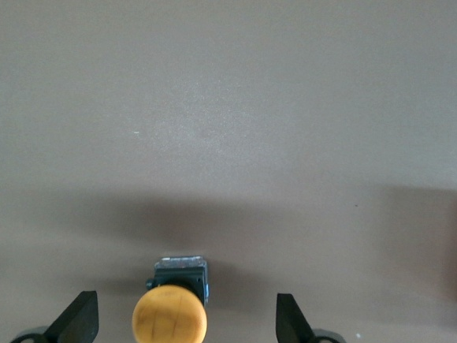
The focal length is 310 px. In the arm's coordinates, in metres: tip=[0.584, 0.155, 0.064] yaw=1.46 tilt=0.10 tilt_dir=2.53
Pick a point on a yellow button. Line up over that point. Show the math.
Yellow button: at (170, 323)
Spot straight below the gripper: (189, 301)
Error right in the picture ≈ -0.009 m
Error up in the picture ≈ -0.008 m
Picture right, in the arm's axes = (cos(yaw), sin(yaw)) = (cos(1.46), sin(1.46)) = (0.111, 0.994)
Picture up, in the arm's axes = (-sin(yaw), cos(yaw)) = (-0.994, 0.111)
Move = error right × picture right + error up × picture up = -0.009 × (0.111, 0.994) + (-0.008) × (-0.994, 0.111) = (0.007, -0.010) m
Target = tip + move = (0.584, 0.155) + (0.007, -0.010) = (0.591, 0.145) m
Distance to move = √(0.007² + (-0.010)²) = 0.012 m
Lined up before moving (within 0.02 m)? 0.012 < 0.02, so yes
